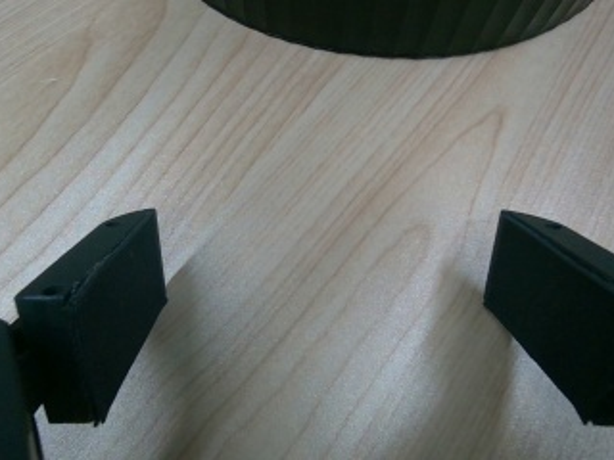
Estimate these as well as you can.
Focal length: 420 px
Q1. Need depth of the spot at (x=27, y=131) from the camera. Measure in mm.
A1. 122

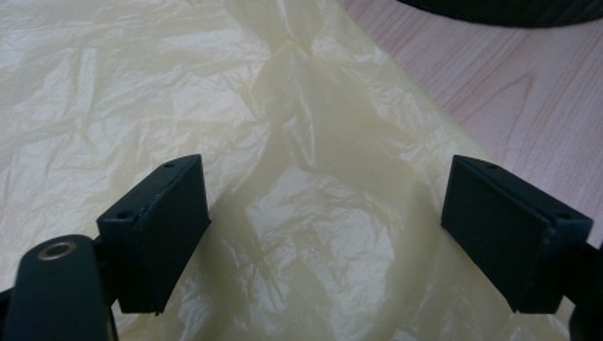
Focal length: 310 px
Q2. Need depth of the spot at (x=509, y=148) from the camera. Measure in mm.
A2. 117

